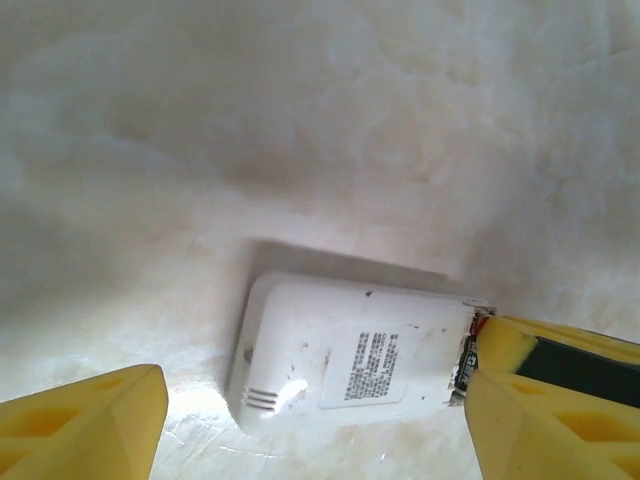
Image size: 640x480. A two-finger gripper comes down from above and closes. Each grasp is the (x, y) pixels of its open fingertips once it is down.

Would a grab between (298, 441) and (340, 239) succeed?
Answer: Yes

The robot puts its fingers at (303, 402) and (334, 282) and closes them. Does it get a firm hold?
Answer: No

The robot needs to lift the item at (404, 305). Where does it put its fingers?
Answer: [[356, 430], [397, 257]]

